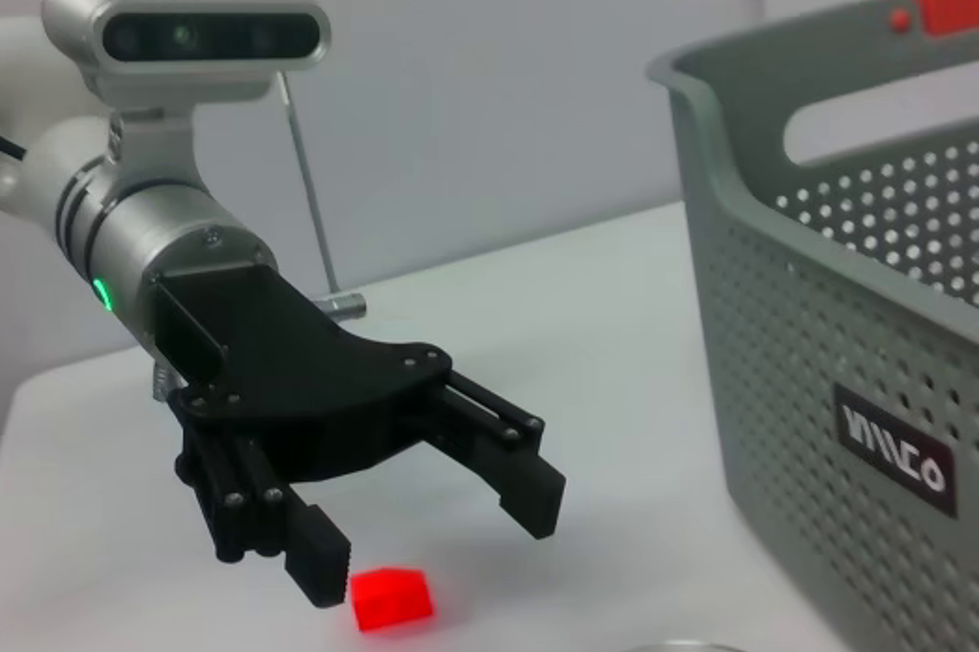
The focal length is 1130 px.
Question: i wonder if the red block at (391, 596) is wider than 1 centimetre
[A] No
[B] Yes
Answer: [B] Yes

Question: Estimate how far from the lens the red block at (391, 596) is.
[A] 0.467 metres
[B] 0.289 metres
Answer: [A] 0.467 metres

